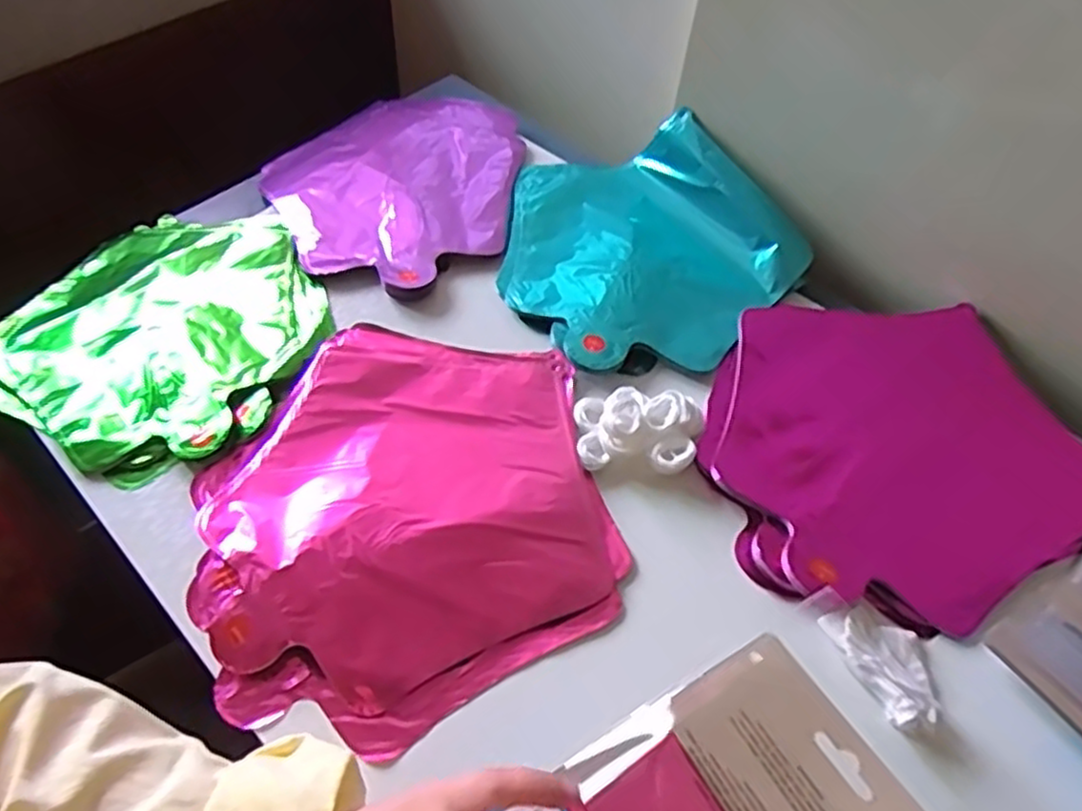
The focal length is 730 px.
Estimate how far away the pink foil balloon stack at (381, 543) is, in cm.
45.1
